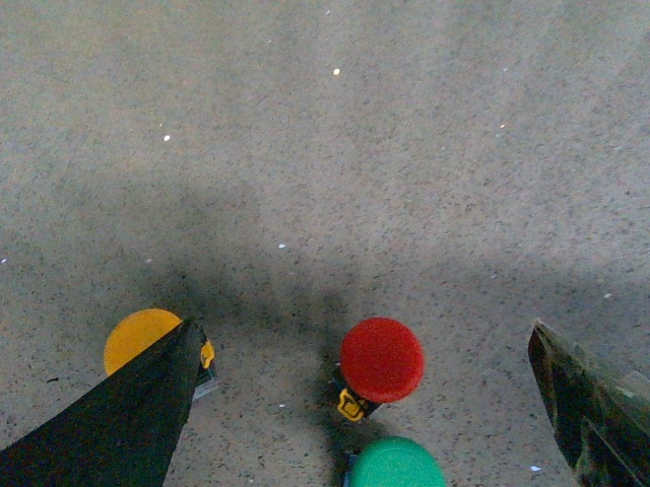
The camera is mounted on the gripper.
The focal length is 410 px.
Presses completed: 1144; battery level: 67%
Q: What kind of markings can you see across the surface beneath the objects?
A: The surface is speckled with small pale flecks.
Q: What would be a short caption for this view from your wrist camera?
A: Three colourful round-topped objects below a gripper
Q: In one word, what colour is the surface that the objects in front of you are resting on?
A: Grey
Q: In this photo, does the spot at pixel (x=22, y=154) lie less than 700 mm from the point the shot was taken from? Answer in JSON.
A: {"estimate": true}
Q: is the red button @ (x=381, y=359) closer than 80 mm to the camera
Answer in JSON.
A: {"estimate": false}
Q: Let me know the depth of the yellow button @ (x=137, y=338). Answer in mm. Answer in JSON.
A: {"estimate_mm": 182}
Q: What's the range from the camera to the green button @ (x=396, y=466), in mm? Answer in JSON.
A: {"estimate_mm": 150}
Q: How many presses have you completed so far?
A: 1144 presses
